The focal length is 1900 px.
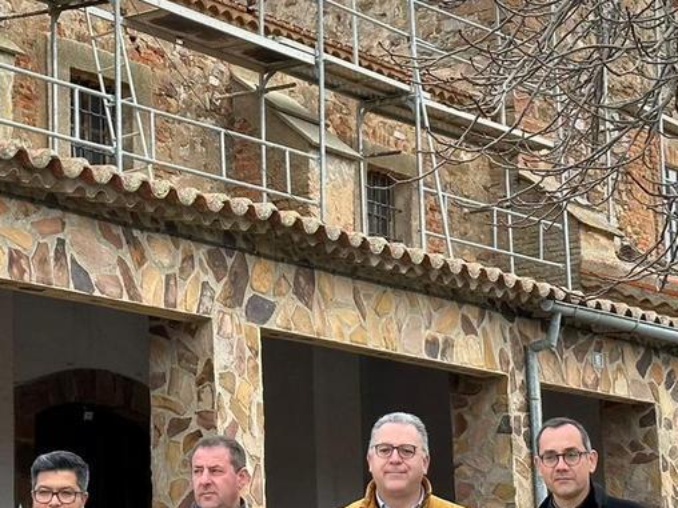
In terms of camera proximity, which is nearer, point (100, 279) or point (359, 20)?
point (100, 279)

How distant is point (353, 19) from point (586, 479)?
40.5ft

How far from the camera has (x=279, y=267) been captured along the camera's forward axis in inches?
466

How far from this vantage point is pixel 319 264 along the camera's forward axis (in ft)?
39.8

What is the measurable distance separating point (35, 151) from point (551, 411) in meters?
7.98

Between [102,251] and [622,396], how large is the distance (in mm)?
5598

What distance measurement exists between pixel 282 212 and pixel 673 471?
5382 mm

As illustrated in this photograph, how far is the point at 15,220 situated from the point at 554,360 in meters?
5.33

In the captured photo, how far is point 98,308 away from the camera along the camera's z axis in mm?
14441

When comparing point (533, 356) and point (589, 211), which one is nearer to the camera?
point (533, 356)

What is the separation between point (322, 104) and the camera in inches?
604

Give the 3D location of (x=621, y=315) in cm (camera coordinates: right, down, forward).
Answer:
(209, 45, 1417)

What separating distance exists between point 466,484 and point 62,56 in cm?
512

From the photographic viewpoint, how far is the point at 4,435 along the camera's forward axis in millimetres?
13020

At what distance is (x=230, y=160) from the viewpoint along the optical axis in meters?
18.0

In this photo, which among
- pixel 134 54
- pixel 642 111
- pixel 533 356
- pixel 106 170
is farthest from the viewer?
pixel 134 54

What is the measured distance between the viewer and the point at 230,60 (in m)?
16.8

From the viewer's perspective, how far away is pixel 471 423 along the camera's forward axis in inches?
541

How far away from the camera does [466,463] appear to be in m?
13.6

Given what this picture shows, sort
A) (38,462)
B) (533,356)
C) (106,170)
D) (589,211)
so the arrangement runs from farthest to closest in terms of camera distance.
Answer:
(589,211) > (533,356) > (106,170) > (38,462)

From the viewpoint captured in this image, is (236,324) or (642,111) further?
(236,324)

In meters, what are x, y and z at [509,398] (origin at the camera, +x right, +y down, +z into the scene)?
(1.21, 1.03, 13.60)

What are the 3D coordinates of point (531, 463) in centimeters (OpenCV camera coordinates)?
(138, 150, 1369)
